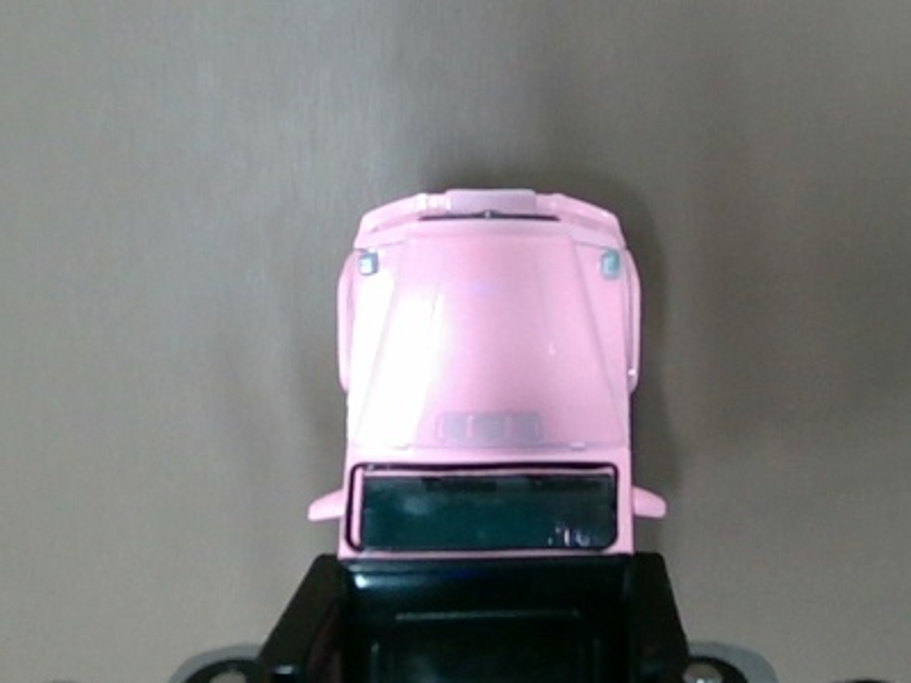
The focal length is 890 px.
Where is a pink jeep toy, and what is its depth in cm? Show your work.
Pixel: (486, 301)
Opposite edges: (487, 192), (487, 552)
Span in the image = 552 − 192 = 360 px
Actual span ≈ 5.8 cm
Distance = focal length × actual span ÷ span in the image = 890 × 5.8 ÷ 360 = 14.3 cm
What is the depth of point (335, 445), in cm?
19.7
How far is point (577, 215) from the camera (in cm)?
15.0
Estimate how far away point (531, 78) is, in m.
0.188
